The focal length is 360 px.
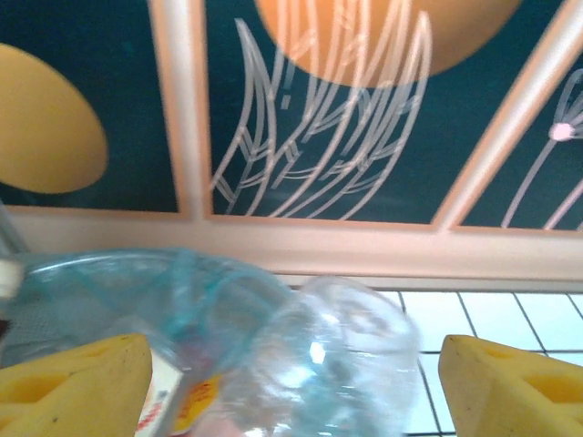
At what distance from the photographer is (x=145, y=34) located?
1.009 ft

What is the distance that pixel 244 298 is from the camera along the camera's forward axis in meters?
0.22

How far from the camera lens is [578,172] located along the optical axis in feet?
1.50

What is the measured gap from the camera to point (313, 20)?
0.31 m

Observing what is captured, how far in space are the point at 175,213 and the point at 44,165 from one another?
155mm

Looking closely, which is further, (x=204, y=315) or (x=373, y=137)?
(x=373, y=137)

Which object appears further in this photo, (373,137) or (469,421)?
(373,137)

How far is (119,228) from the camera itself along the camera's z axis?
0.49m

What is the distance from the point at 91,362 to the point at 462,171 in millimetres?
458

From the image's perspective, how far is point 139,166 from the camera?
16.25 inches

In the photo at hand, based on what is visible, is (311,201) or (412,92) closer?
(412,92)

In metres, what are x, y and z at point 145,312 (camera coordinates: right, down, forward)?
(-0.088, 0.056, 0.218)

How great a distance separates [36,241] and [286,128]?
390mm

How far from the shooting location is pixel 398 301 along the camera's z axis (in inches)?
21.75

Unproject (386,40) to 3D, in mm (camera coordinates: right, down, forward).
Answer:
(87, -162, 323)

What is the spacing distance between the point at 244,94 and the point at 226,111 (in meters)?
0.03

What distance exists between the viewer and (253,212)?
1.571 ft

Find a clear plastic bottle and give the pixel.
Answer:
[318,364]
